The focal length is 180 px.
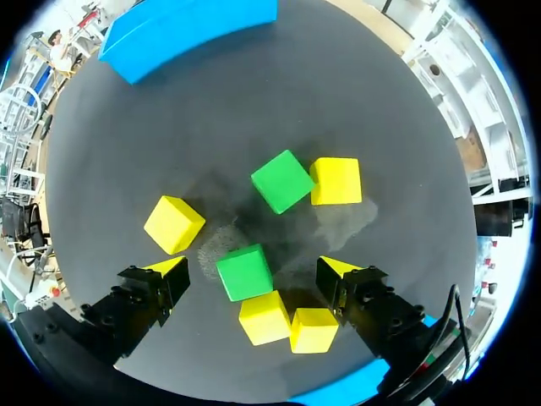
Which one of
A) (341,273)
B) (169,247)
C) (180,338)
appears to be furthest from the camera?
(180,338)

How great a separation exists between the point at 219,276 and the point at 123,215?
11.4cm

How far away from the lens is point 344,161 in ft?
0.336

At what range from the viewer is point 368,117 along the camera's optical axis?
132 millimetres

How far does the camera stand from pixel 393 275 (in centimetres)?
11.9

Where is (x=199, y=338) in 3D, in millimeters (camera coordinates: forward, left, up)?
(126, 58, -137)

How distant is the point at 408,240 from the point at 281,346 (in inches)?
6.05

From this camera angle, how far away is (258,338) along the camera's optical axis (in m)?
0.094

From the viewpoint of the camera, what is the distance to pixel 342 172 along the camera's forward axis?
0.102 m

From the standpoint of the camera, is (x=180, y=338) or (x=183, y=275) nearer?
(x=183, y=275)

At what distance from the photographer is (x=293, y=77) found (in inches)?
5.50

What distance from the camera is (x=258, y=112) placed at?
13.9 cm

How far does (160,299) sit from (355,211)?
142mm

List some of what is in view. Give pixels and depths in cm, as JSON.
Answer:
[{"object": "adjoining yellow cube", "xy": [264, 317], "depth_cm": 9.6}, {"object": "green cube", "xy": [243, 272], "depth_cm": 10.0}]

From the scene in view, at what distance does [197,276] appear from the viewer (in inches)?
5.18

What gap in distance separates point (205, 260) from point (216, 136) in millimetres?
101

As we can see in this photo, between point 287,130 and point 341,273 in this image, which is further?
point 287,130

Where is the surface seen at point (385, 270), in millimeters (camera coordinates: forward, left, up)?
(121, -112, -65)
